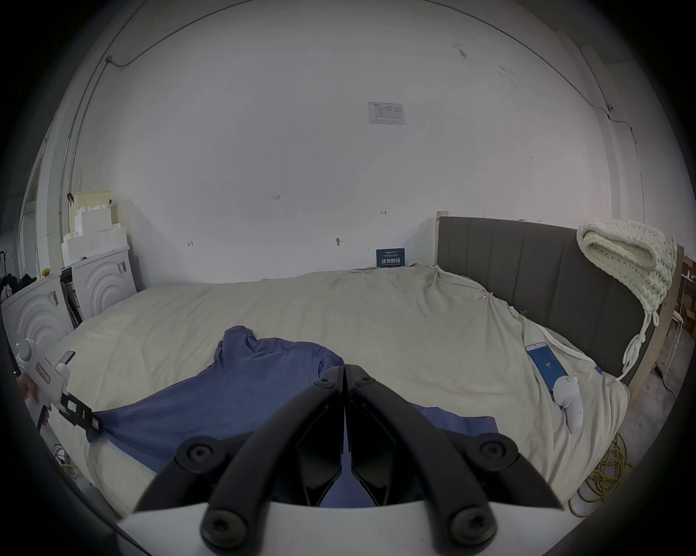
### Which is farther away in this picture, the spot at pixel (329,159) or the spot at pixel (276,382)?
The spot at pixel (329,159) is deeper.

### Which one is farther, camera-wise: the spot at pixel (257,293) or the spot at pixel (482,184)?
The spot at pixel (482,184) is further.

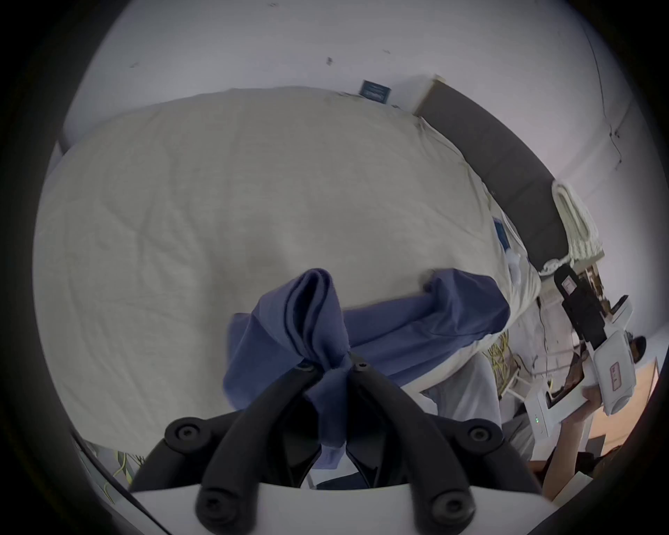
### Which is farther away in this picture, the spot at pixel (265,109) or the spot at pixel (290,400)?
The spot at pixel (265,109) is deeper.

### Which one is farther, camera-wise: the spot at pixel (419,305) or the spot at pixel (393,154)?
The spot at pixel (393,154) is further.

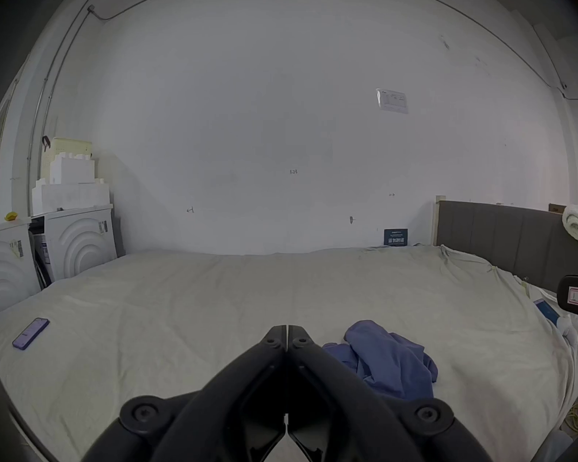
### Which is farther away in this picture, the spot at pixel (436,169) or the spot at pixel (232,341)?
The spot at pixel (436,169) is deeper.

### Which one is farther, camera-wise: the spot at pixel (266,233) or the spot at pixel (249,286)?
The spot at pixel (266,233) is further.

